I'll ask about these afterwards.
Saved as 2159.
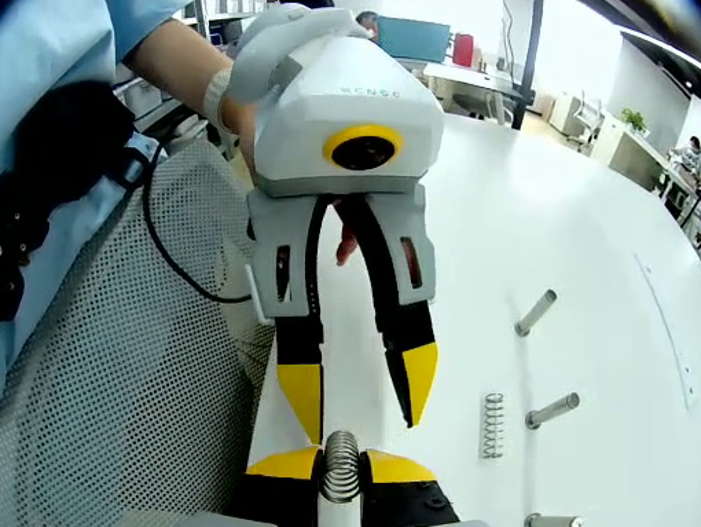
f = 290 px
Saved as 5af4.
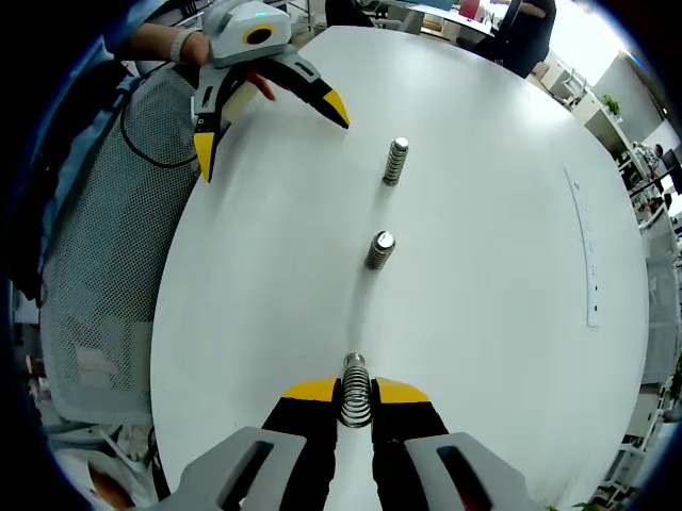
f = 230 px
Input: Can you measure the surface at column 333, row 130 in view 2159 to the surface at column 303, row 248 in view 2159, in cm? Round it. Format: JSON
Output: {"value_cm": 6}
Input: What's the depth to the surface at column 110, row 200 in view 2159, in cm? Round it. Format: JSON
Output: {"value_cm": 14}
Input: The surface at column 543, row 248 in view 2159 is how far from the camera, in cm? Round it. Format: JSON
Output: {"value_cm": 33}
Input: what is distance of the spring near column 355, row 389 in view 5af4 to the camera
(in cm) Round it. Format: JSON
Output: {"value_cm": 10}
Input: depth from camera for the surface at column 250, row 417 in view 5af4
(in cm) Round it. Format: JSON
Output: {"value_cm": 16}
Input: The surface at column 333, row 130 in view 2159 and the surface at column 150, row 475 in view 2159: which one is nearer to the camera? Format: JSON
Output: {"value": "surface at column 333, row 130 in view 2159"}
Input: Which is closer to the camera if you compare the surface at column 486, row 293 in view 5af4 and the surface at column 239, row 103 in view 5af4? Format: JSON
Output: {"value": "surface at column 486, row 293 in view 5af4"}
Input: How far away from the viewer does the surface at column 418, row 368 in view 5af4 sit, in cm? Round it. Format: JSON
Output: {"value_cm": 18}
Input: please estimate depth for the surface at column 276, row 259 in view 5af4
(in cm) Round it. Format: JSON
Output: {"value_cm": 20}
